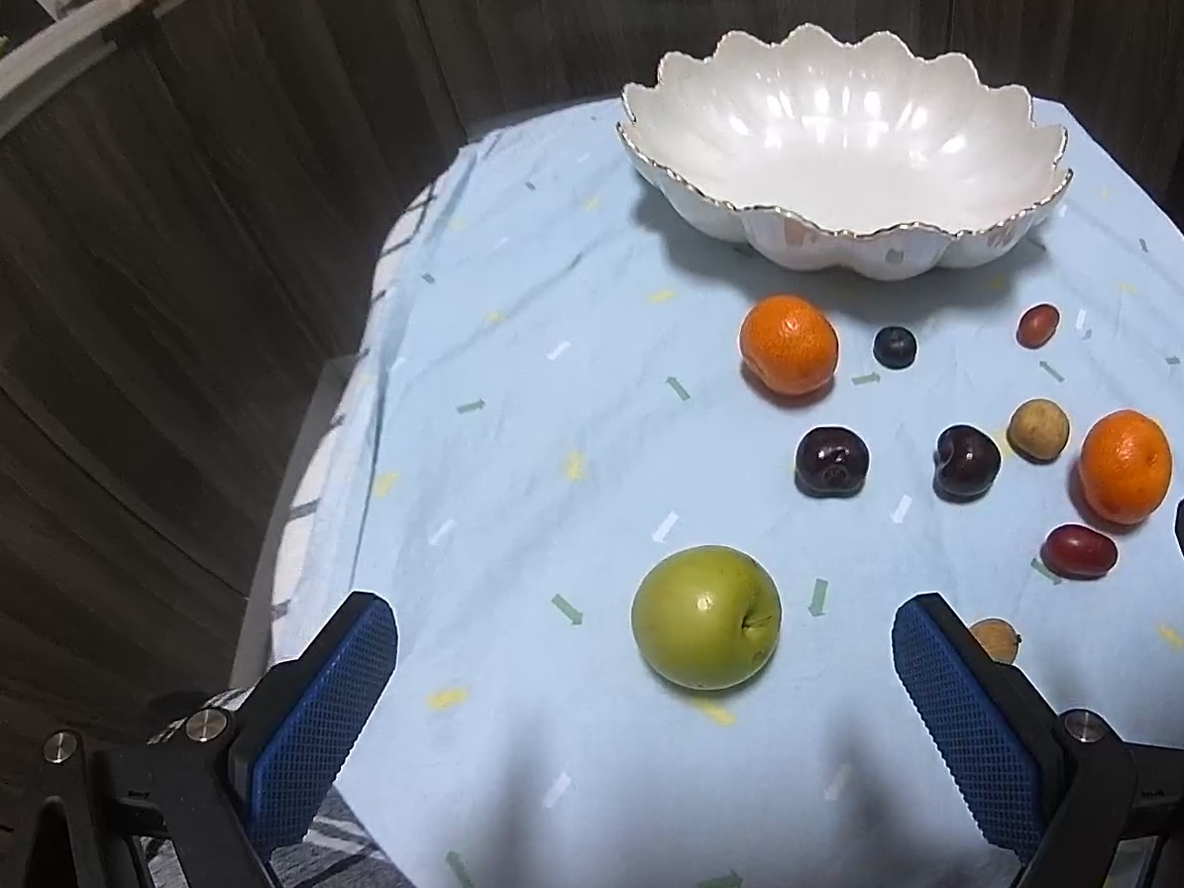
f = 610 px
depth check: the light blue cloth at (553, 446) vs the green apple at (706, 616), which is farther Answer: the light blue cloth
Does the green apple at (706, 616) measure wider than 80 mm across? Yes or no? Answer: no
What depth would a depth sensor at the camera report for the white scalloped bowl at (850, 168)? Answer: about 377 mm
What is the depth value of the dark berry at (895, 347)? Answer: about 272 mm
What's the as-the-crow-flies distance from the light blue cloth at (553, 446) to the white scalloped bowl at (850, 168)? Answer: about 282 mm
